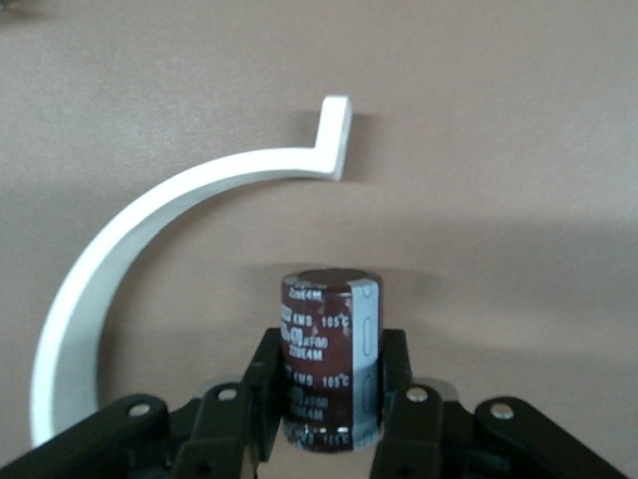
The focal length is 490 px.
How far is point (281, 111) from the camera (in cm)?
17.9
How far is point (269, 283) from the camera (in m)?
0.179
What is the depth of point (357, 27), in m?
0.179
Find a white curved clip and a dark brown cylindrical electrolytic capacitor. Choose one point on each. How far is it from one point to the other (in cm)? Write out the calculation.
White curved clip: at (65, 363), depth ≈ 16.0 cm
Dark brown cylindrical electrolytic capacitor: at (330, 304), depth ≈ 13.0 cm
Offset across the image ≈ 9.4 cm
Depth offset = 16.0 - 13.0 = 3.0 cm
Total distance = √(offset across the image² + depth offset²) = √(9.4² + 3.0²) = 9.9 cm
